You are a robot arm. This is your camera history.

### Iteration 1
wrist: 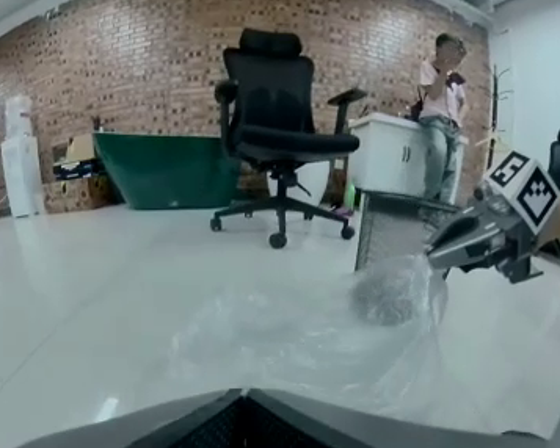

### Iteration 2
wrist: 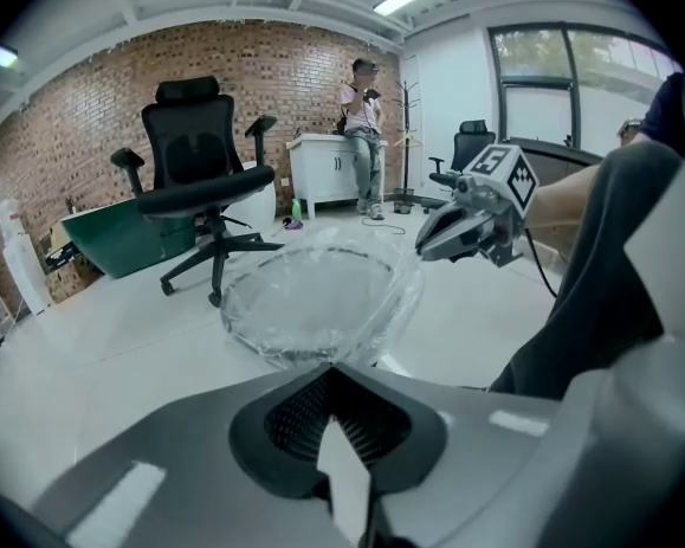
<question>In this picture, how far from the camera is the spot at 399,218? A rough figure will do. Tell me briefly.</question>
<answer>About 6 ft from the camera.</answer>
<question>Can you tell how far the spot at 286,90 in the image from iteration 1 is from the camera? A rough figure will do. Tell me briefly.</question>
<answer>That's 4 ft.</answer>
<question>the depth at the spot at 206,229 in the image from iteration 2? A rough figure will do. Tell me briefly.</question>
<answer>Approximately 5 ft.</answer>
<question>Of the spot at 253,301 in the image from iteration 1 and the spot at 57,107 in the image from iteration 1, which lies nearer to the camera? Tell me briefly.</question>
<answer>The spot at 253,301 in the image from iteration 1 is in front.</answer>
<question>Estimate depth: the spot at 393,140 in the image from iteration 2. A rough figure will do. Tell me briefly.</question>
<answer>Estimated at 8 ft.</answer>
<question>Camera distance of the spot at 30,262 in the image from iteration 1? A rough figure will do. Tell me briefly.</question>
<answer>Around 2 ft.</answer>
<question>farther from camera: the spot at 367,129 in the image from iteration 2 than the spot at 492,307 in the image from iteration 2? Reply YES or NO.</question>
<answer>YES</answer>
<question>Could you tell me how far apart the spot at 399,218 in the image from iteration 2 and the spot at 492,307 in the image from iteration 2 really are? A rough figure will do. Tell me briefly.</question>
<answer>Roughly 4 ft in a straight line.</answer>
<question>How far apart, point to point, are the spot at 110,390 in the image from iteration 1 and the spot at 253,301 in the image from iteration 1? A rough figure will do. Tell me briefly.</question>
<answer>It's about 1 ft.</answer>
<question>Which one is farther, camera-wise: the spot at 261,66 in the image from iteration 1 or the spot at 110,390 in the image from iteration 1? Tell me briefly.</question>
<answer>That's the spot at 261,66 in the image from iteration 1.</answer>
